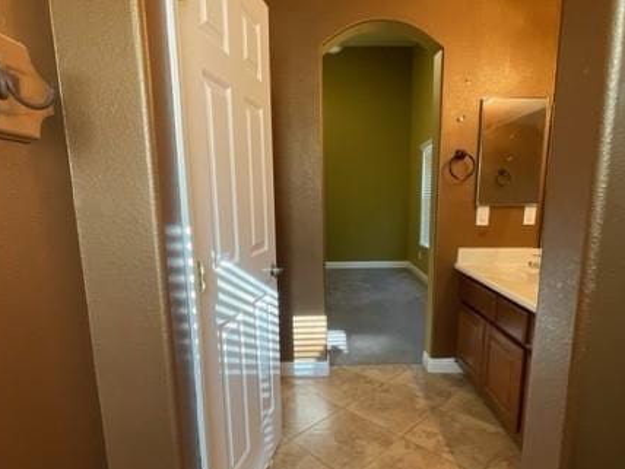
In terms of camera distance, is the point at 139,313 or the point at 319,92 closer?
the point at 139,313

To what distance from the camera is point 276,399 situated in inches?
78.0

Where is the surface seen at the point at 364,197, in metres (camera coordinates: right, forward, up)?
(0.90, 6.62, 0.59)

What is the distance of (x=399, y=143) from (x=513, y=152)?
3971mm

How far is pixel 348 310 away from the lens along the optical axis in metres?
4.40

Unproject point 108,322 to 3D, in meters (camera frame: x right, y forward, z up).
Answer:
(-0.51, 1.01, -0.23)

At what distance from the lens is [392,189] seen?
654 cm

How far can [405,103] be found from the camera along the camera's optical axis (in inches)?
250

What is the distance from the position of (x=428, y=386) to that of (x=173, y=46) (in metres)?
2.44

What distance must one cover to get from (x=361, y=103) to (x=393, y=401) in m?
5.08

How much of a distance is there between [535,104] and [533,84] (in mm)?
128

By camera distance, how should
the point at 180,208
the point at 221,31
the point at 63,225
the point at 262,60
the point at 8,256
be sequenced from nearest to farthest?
the point at 8,256 < the point at 63,225 < the point at 180,208 < the point at 221,31 < the point at 262,60

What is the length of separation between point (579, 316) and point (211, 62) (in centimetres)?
128

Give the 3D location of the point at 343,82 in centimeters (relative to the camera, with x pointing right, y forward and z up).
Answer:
(52, 637, 235)

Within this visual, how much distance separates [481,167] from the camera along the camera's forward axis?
259 cm

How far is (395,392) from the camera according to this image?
2.53 meters

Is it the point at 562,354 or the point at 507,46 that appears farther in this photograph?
the point at 507,46

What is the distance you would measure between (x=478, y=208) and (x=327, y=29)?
4.96 feet

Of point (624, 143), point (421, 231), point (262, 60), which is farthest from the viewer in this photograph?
point (421, 231)

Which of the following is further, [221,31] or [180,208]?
[221,31]

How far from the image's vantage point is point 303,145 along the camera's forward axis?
8.82ft

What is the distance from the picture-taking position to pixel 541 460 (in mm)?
806

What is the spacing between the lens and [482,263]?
265cm
